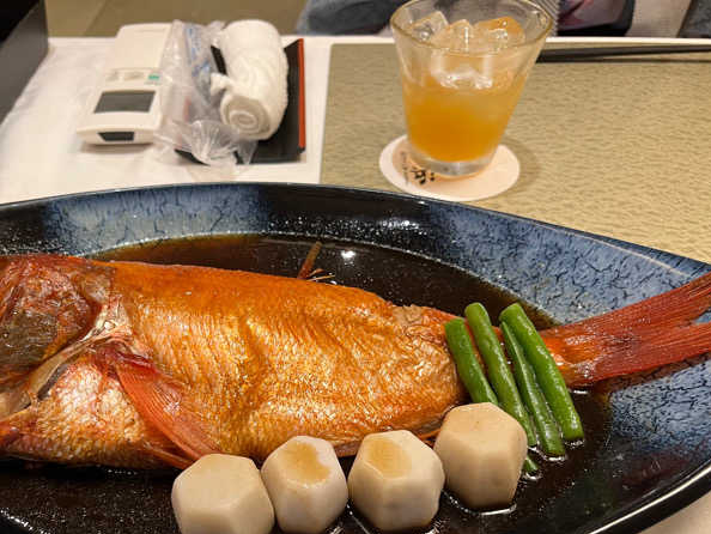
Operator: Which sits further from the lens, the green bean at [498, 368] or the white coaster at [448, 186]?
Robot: It's the white coaster.
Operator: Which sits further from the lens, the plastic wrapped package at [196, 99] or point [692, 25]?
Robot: It's point [692, 25].
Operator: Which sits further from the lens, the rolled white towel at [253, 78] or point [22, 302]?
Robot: It's the rolled white towel at [253, 78].
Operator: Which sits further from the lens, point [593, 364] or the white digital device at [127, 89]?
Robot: It's the white digital device at [127, 89].
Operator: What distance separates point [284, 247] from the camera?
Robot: Estimated at 53.9 cm.
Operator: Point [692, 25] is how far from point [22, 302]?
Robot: Somewhere around 63.6 cm.
